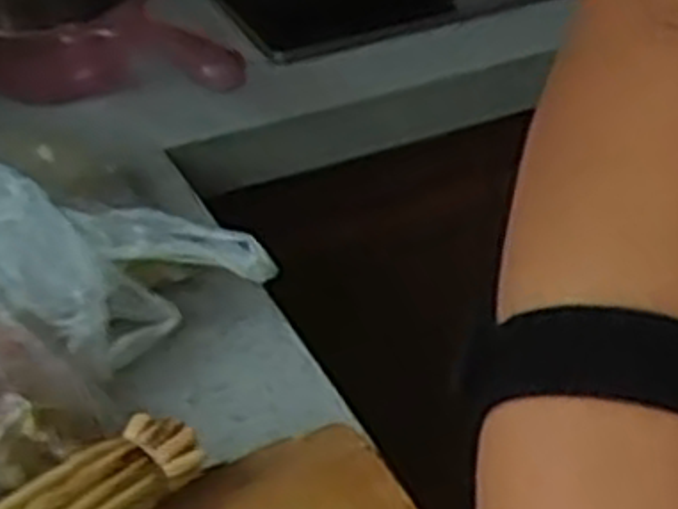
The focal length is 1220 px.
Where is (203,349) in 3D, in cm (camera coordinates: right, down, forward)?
(-7.8, 5.5, 70.2)

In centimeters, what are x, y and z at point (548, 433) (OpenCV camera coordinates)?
(4.3, 3.7, 24.8)

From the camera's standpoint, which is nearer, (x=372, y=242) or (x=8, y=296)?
(x=8, y=296)

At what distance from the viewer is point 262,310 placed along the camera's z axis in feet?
2.379

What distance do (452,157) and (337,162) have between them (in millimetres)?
101

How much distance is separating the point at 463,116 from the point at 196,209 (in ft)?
0.791

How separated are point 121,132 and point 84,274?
268 mm

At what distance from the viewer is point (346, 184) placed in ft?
3.199

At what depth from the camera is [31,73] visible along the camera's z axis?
0.920 m

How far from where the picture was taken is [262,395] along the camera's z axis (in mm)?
673

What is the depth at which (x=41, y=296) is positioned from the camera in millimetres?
636

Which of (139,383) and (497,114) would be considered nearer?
(139,383)

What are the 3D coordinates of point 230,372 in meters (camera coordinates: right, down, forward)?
(-0.061, 0.067, 0.686)

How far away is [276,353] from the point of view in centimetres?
70.1

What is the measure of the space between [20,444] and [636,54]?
0.407 metres

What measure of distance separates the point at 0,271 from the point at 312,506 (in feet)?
0.694

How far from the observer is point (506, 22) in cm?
101.0

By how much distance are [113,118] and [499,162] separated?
321 millimetres

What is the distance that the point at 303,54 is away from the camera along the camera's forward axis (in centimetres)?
98.0

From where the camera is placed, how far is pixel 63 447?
0.574 meters

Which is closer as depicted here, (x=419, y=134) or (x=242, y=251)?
(x=242, y=251)

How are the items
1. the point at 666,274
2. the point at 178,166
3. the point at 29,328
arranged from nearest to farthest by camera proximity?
1. the point at 666,274
2. the point at 29,328
3. the point at 178,166

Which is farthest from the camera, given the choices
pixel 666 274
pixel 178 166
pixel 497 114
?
pixel 497 114
